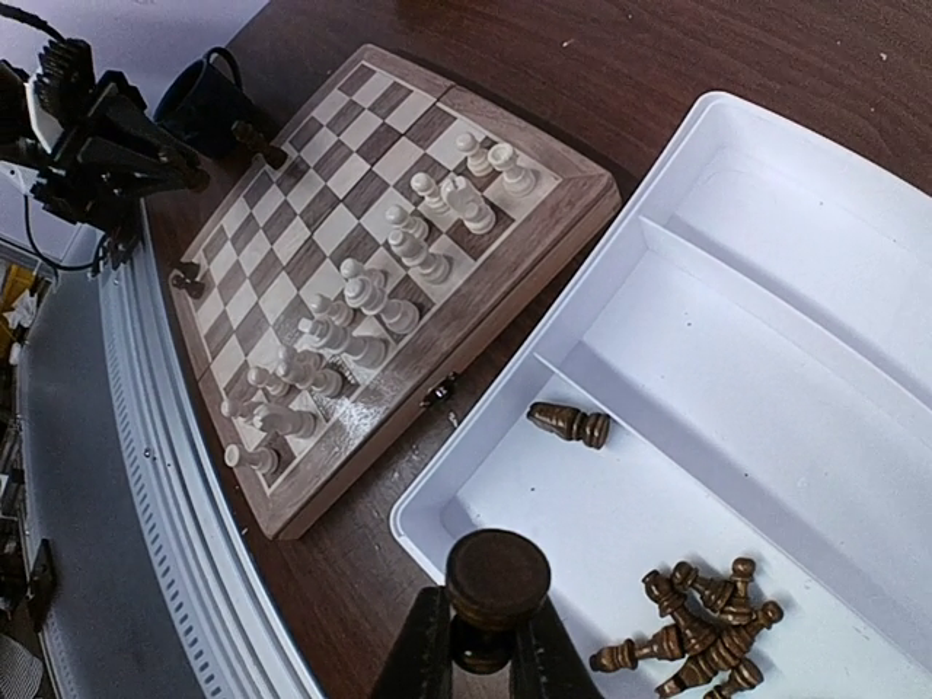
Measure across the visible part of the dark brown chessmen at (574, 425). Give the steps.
Real size ≈ 3.9 cm
Opposite edges: (527, 415), (608, 433)
Apparent size = √((608 − 527)² + (433 − 415)²) = 83 px
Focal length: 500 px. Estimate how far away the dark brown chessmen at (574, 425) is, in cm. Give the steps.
Distance = focal length × real size / apparent size = 500 × 3.9 / 83 = 23.5 cm
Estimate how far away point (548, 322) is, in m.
0.21
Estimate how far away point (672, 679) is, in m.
0.17
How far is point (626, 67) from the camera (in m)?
0.28
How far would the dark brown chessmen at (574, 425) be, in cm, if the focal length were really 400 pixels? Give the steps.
Distance = focal length × real size / apparent size = 400 × 3.9 / 83 = 18.8 cm
